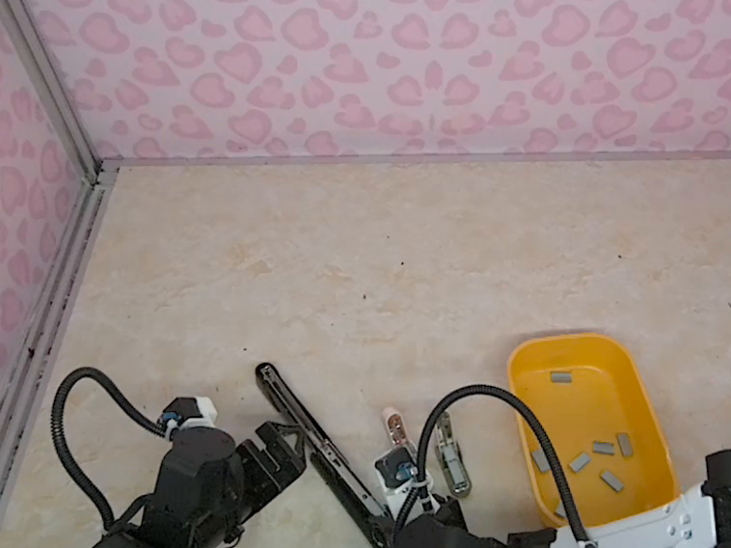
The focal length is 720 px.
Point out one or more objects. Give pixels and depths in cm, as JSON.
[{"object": "pink mini stapler", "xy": [392, 418], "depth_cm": 86.9}]
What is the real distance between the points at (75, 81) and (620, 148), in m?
0.91
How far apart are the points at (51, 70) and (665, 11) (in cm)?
93.0
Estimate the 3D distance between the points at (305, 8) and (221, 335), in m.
0.49
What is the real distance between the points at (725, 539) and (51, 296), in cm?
99.1
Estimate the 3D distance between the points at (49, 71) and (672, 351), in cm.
100.9
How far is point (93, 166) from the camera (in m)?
1.25
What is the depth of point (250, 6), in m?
1.05
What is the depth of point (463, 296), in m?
1.06
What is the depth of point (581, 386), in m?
0.96
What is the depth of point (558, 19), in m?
1.07
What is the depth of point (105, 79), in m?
1.14
